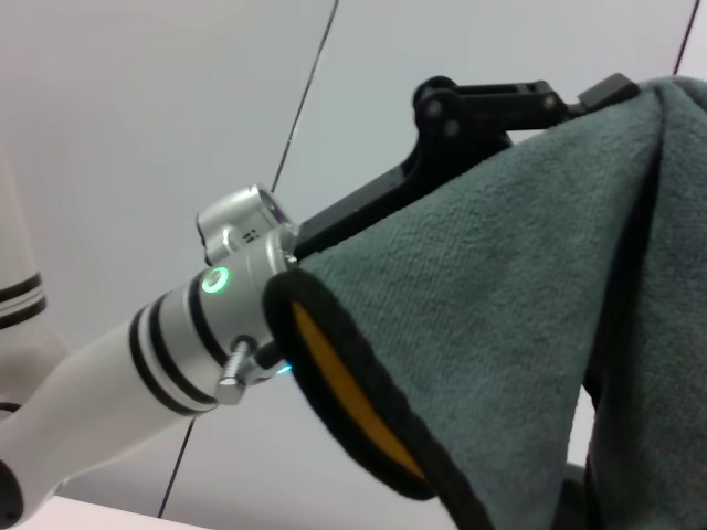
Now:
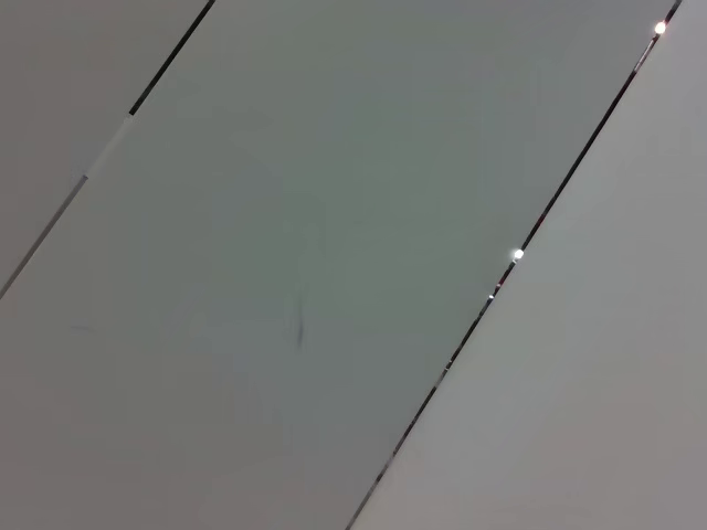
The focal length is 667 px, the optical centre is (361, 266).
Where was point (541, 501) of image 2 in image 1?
out of view
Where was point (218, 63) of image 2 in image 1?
out of view
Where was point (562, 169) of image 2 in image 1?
out of view
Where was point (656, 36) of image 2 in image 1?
out of view
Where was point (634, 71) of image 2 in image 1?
out of view
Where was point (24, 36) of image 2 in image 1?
out of view
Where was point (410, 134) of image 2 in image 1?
out of view
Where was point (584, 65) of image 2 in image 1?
out of view
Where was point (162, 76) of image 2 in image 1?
out of view
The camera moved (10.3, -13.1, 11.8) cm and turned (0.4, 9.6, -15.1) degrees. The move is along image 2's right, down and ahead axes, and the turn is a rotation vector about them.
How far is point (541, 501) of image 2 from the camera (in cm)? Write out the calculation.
In image 1: out of view, so can't triangulate
Estimated depth ≈ 61.8 cm
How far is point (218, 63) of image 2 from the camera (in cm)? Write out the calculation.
In image 1: out of view, so can't triangulate
Estimated depth ≈ 53.1 cm
